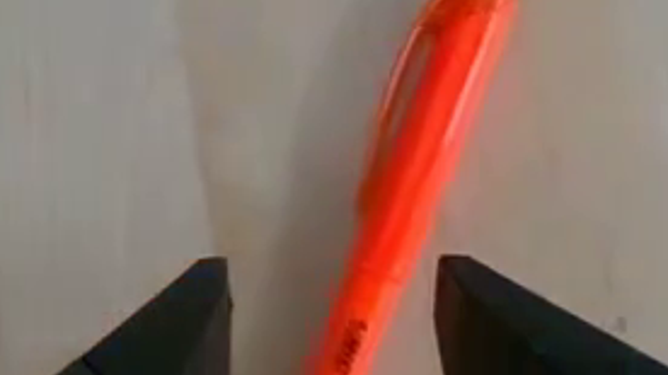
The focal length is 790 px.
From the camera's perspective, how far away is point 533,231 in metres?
0.156

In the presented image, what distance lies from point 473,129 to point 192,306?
84 mm

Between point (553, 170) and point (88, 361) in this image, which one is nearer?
point (88, 361)

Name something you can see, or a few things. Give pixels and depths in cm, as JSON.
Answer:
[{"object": "orange marker", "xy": [383, 274], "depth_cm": 14.9}]

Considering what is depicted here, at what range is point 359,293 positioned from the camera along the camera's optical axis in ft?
0.487

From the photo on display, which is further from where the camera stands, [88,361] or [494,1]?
[494,1]

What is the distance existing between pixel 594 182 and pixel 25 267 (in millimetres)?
112

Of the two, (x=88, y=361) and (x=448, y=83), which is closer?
(x=88, y=361)

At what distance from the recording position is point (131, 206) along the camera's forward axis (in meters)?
0.154

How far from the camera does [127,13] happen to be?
0.155 metres

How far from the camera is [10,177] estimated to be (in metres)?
0.153

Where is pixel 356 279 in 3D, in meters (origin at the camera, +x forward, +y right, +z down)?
(0.149, 0.004, 0.017)

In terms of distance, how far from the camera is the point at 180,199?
0.154 metres

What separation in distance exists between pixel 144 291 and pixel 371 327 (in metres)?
0.044

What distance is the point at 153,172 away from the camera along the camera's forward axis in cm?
15.4

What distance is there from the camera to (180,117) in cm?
15.5

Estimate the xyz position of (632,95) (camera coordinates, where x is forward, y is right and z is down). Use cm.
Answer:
(15.8, 5.8, -1.8)

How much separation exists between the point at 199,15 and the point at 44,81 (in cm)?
3.4
